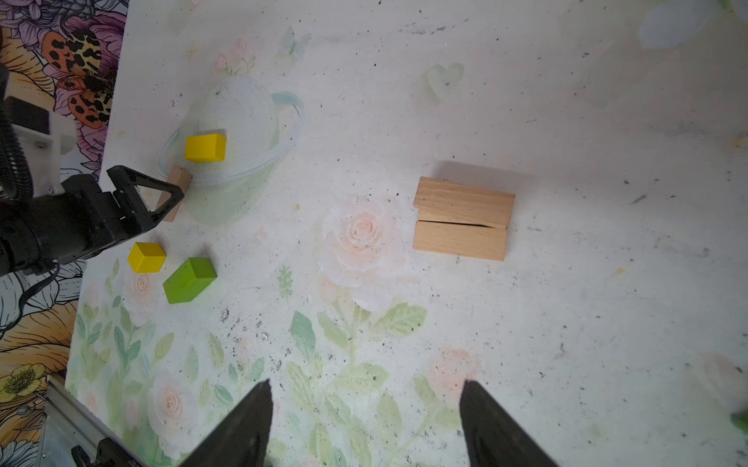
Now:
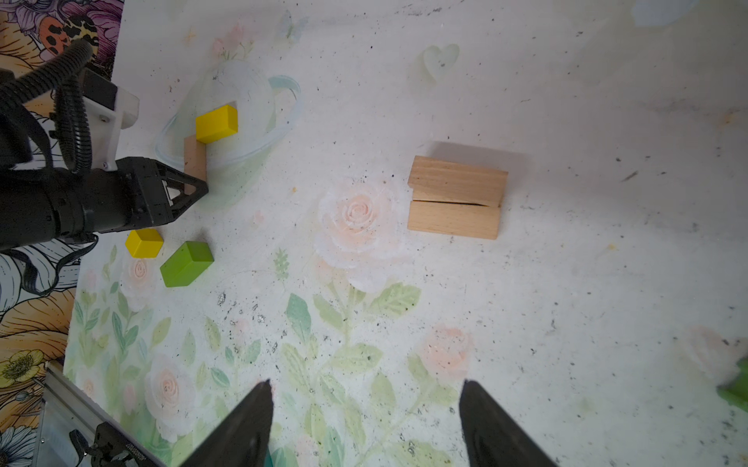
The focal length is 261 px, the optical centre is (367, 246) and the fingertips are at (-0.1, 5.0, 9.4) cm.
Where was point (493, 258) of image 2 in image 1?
[500, 279]
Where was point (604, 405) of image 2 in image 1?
[615, 431]
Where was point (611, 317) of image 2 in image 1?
[622, 342]
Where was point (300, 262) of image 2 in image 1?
[304, 280]
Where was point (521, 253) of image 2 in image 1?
[528, 275]
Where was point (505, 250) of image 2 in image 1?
[512, 271]
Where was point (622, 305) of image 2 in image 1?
[633, 329]
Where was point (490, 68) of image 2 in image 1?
[495, 87]
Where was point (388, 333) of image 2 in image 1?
[394, 353]
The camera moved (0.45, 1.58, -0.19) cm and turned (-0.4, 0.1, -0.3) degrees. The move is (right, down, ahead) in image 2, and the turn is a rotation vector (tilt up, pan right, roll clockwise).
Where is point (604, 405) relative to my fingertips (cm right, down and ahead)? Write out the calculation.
Match in image 1: (615, 431)
Lens distortion: small
Without the rotation = (615, 431) rotated by (0.4, -0.1, 0.3) degrees = (612, 429)
Shift in y = 429 - 405 = 24 px
Pixels from centre = 429 - 246 = 183 px
Depth = (focal length · move down - pixels from centre · move ahead) / shift = (261 · 1.58 - 183 · (-0.19)) / 24 = (412.38 - (-34.77)) / 24 = 447.15 / 24 = 18.6 cm
Right of the camera ≈ 16.9 cm
Down from the camera ≈ 10.6 cm
Offset = (right, down, depth) - fingertips = (16.9, 10.6, 18.6) - (-0.1, 5.0, 9.4) = (17.0, 5.6, 9.2) cm
Between the fingers? no
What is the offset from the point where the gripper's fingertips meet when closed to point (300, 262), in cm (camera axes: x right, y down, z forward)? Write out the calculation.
Match in image 1: (304, 280)
Lens distortion: small, but non-square pixels can throw off triangulation
Depth ≈ 30.0 cm
Right of the camera = (x - centre x) · depth / focal length = (300 - 367) · 30.0 / 261 = -7.7 cm
Down from the camera = (y - centre y) · depth / focal length = (262 - 246) · 30.0 / 261 = 1.8 cm
Offset = (right, down, depth) - fingertips = (-7.7, 1.8, 30.0) - (-0.1, 5.0, 9.4) = (-7.6, -3.2, 20.6) cm
Between the fingers? no
